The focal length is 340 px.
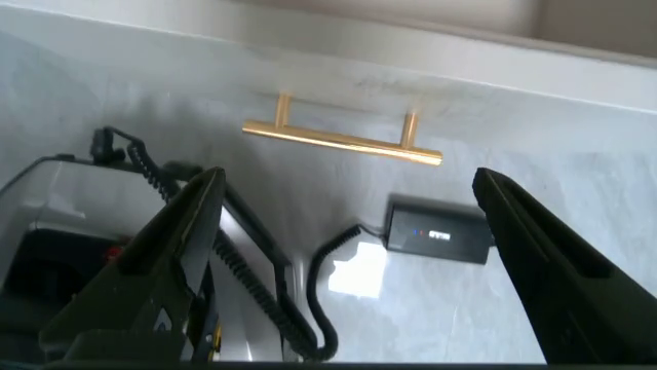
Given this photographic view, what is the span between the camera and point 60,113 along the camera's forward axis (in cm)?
66.2

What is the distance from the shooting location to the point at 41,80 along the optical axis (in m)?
0.652

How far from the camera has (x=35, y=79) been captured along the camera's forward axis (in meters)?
0.653

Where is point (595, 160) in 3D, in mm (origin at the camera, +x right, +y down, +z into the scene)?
(532, -48, 657)

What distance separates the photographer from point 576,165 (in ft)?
2.161

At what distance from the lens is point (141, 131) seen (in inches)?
26.17

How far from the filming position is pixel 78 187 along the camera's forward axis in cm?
47.4

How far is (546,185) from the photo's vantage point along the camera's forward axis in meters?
0.670

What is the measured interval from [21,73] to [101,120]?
0.578 ft

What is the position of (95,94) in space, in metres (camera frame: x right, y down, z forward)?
(-0.452, -0.178, 0.650)

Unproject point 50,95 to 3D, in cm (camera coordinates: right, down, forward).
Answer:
(-54.5, -17.8, 65.5)

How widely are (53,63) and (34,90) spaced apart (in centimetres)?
6.8

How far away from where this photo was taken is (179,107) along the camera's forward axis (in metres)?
0.648

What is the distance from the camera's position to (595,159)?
2.152 ft
